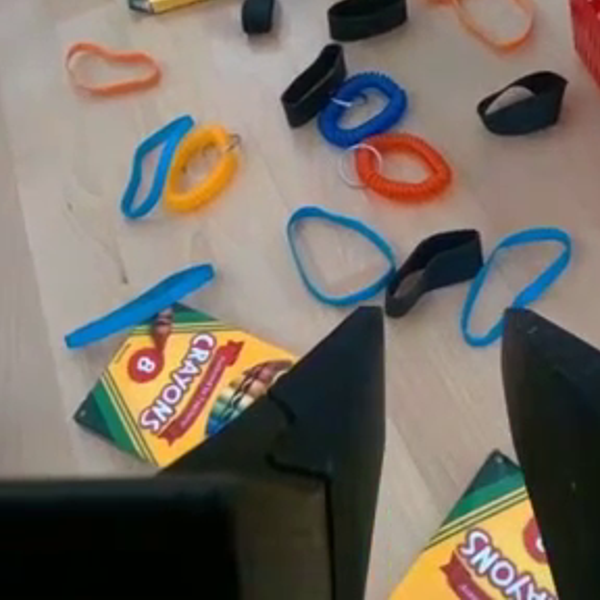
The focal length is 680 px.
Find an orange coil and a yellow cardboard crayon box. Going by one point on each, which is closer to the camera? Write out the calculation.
Orange coil: at (388, 142), depth ≈ 39.5 cm
Yellow cardboard crayon box: at (190, 371), depth ≈ 32.0 cm
Comparison: 32.0 < 39.5
Answer: yellow cardboard crayon box
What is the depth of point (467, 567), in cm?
26.2
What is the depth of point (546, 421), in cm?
8.6
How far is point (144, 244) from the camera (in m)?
0.377
